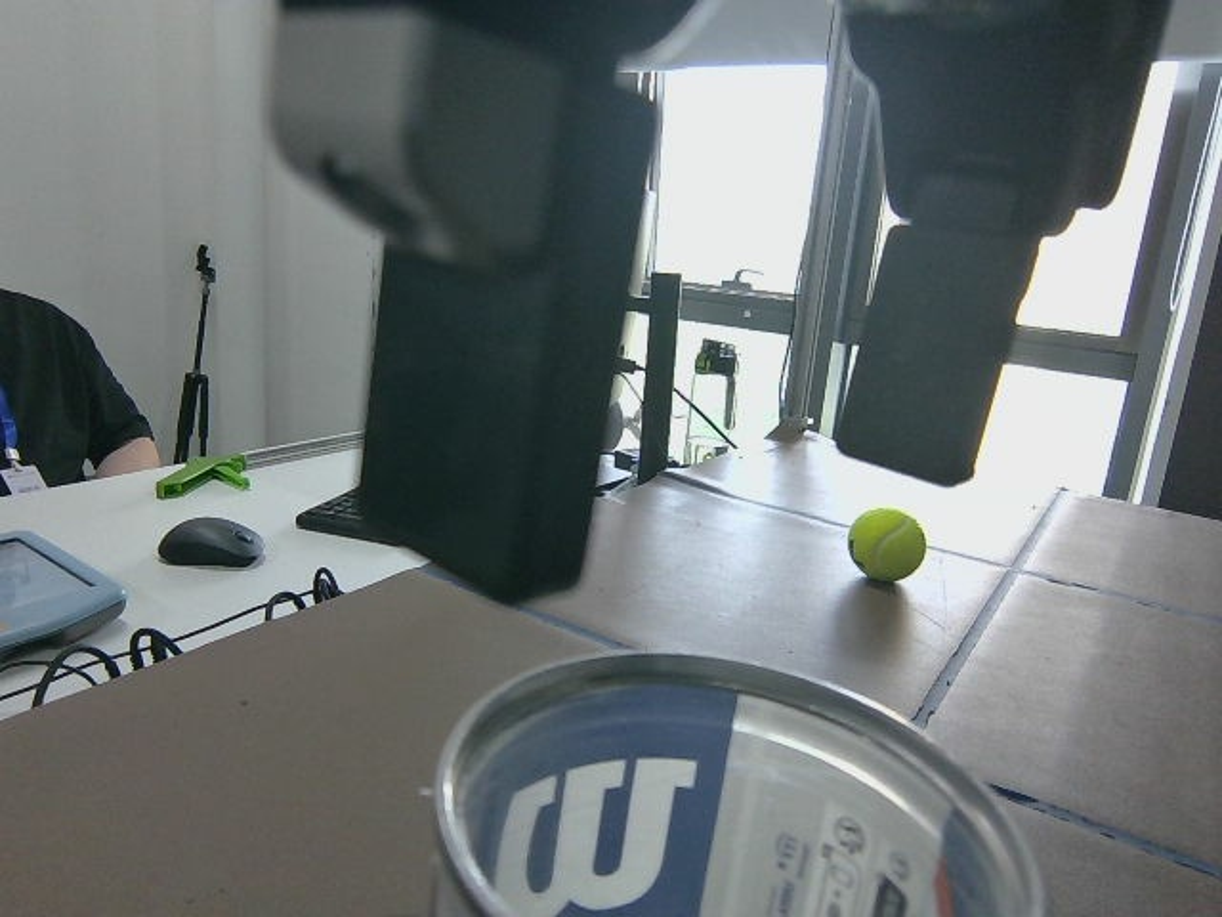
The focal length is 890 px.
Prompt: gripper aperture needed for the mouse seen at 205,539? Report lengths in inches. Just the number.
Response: 2.3

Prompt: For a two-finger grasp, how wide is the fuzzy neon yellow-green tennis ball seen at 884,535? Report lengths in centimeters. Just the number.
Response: 6.4

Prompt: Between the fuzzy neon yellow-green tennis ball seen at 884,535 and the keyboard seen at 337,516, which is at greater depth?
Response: keyboard

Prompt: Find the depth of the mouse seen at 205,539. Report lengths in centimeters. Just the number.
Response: 96.0

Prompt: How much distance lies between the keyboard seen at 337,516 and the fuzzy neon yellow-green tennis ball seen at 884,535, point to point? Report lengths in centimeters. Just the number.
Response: 65.6

